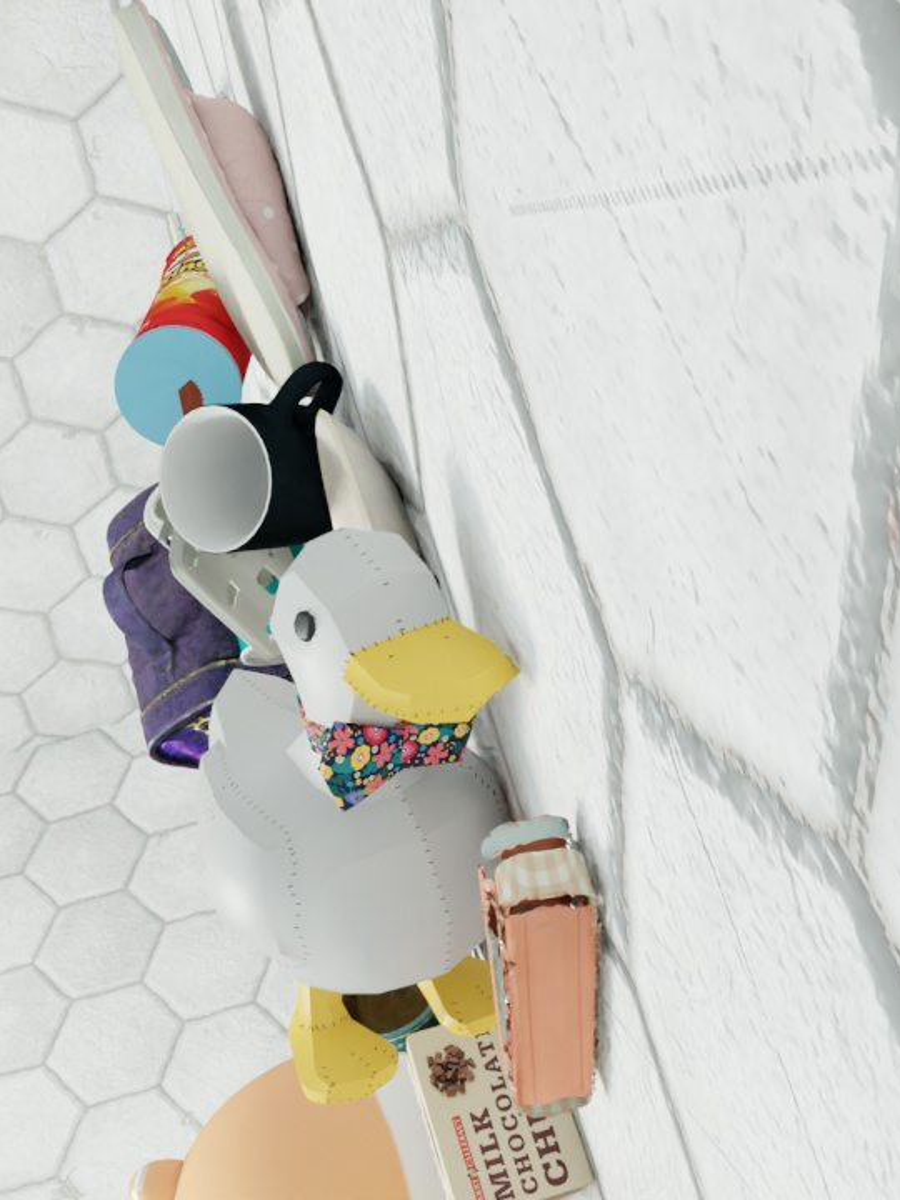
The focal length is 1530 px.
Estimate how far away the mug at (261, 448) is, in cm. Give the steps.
Edge pixels: (302, 365), (302, 544)
True size parallel to the image plane ~ 10.5 cm
Size in the image = 544 - 365 = 179 px
Depth = focal length * true size / size in the image = 1530 * 10.5 / 179 = 89.7 cm
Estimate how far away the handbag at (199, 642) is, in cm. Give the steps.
Edge pixels: (146, 488), (282, 677)
True size parallel to the image plane ~ 18.3 cm
Size in the image = sqrt((282 - 146)**2 + (677 - 488)**2) = 233 px
Depth = focal length * true size / size in the image = 1530 * 18.3 / 233 = 120.2 cm
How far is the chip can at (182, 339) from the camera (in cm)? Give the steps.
Edge pixels: (166, 256), (238, 402)
True size parallel to the image plane ~ 11.1 cm
Size in the image = sqrt((238 - 166)**2 + (402 - 256)**2) = 163 px
Depth = focal length * true size / size in the image = 1530 * 11.1 / 163 = 104.2 cm
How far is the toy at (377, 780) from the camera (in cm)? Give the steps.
Edge pixels: (367, 529), (331, 1106)
True size parallel to the image plane ~ 26.1 cm
Size in the image = sqrt((367 - 331)**2 + (1106 - 529)**2) = 578 px
Depth = focal length * true size / size in the image = 1530 * 26.1 / 578 = 69.1 cm
